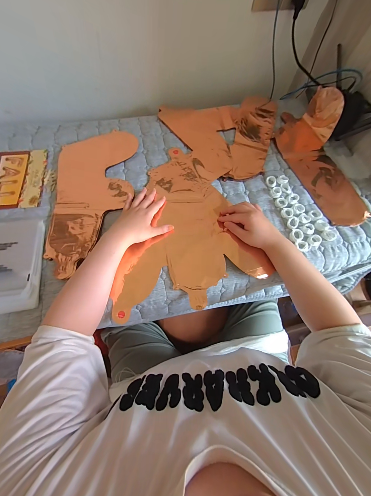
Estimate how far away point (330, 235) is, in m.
0.459
